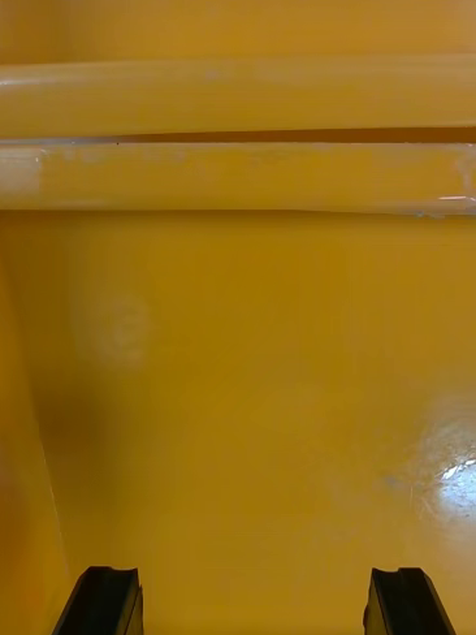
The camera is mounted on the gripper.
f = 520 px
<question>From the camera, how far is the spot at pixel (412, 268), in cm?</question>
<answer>About 19.1 cm</answer>
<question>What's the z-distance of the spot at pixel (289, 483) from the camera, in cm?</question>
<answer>About 23.1 cm</answer>
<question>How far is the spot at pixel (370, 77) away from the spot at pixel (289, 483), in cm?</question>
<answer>About 17.5 cm</answer>
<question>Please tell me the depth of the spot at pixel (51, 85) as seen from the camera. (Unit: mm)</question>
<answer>About 115 mm</answer>
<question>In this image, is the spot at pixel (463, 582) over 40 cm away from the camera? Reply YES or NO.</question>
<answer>NO</answer>
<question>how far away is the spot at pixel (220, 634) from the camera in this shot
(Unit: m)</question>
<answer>About 0.270 m</answer>
